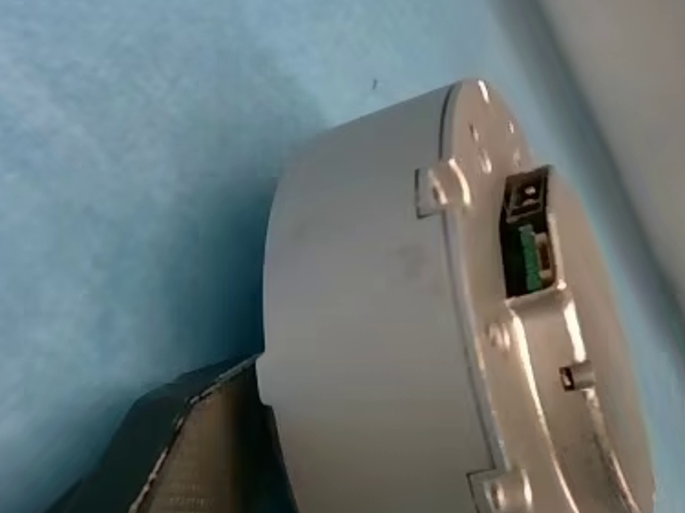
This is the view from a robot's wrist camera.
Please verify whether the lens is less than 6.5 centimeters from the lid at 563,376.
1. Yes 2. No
2.
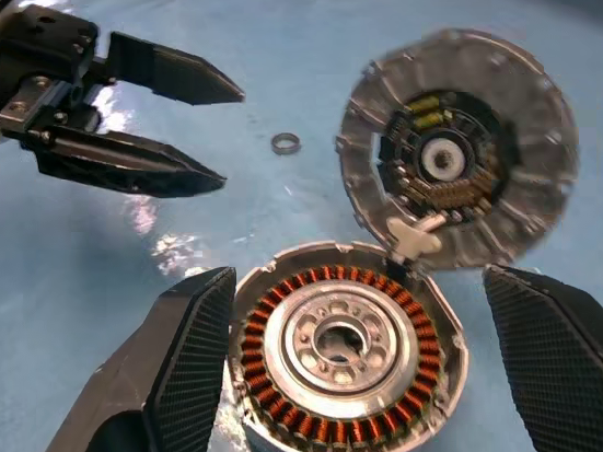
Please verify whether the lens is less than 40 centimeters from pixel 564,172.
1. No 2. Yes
2.
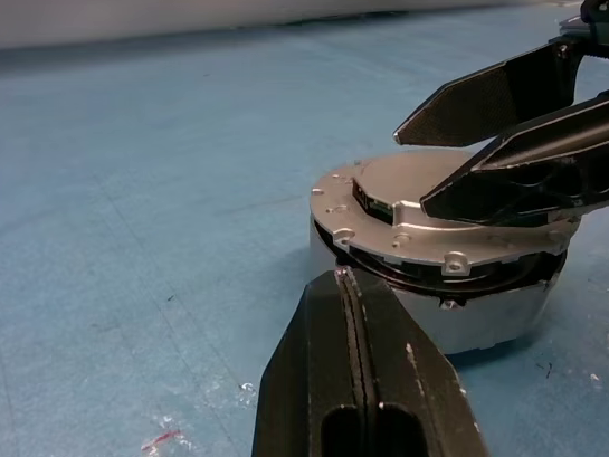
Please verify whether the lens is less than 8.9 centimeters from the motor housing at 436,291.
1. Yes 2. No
2.
